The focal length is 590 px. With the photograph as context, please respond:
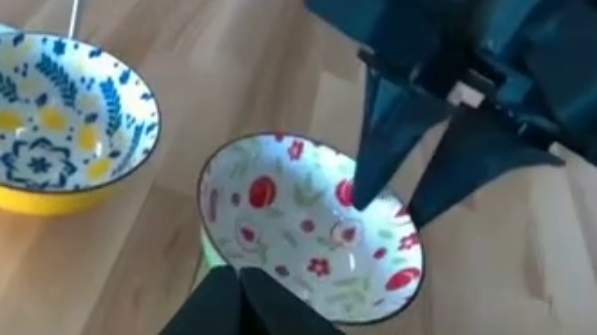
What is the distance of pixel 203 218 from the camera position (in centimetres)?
29.8

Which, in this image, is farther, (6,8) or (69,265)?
(6,8)

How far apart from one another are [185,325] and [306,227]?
0.902ft

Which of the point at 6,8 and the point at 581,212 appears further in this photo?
the point at 581,212

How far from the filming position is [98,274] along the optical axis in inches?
11.38

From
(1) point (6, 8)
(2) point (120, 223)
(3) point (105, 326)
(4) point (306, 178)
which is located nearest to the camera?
(3) point (105, 326)

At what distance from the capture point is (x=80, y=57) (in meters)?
0.329

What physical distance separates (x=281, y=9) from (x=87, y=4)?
0.615 ft

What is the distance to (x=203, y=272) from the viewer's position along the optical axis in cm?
31.7

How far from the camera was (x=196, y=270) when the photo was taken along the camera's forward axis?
1.037 feet

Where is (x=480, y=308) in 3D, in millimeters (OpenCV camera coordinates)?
(110, 88, 383)

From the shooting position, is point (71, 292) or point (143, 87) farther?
point (143, 87)

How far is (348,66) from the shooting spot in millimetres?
536

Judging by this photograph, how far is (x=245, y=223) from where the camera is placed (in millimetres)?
334

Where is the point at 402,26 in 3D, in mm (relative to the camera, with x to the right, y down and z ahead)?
(41, -57, 253)

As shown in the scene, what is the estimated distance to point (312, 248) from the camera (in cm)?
34.6

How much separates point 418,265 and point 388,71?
0.098 meters

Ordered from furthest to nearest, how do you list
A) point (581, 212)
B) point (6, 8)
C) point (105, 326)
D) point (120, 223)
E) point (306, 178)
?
1. point (581, 212)
2. point (6, 8)
3. point (306, 178)
4. point (120, 223)
5. point (105, 326)

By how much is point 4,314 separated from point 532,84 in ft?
0.863

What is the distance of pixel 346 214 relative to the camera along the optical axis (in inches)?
13.76

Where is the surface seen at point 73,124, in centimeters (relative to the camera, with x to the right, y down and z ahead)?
(-13.4, -2.6, 33.4)

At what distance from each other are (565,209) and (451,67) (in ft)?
0.887

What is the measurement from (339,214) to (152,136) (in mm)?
119
